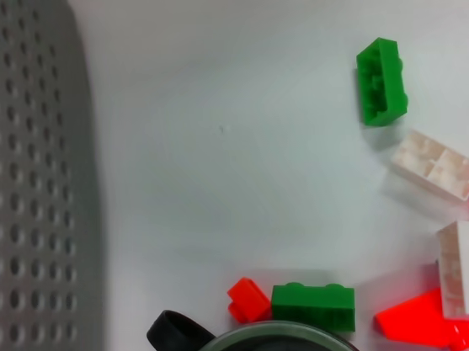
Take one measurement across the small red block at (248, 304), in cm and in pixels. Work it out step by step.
True span ≈ 1.5 cm
Edge pixels: (235, 317), (262, 292)
Span in the image = sqrt((262 - 235)^2 + (317 - 292)^2) = 37 px
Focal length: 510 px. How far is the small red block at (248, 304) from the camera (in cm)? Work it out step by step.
Depth = focal length * true span / span in the image = 510 * 1.5 / 37 = 20.7 cm
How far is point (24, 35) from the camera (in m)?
0.190
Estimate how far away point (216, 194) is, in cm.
22.3
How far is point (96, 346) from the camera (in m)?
0.203
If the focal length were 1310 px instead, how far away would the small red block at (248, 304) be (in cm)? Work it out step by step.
Depth = focal length * true span / span in the image = 1310 * 1.5 / 37 = 53.1 cm
